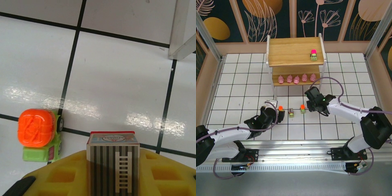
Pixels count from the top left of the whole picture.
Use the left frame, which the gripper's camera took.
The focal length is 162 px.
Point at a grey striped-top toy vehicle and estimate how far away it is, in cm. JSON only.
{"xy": [113, 157], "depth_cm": 7.8}
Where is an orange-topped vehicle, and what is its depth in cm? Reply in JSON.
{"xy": [40, 132], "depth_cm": 12.0}
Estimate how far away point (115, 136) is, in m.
0.093
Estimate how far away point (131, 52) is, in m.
0.159
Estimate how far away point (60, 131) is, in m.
0.151
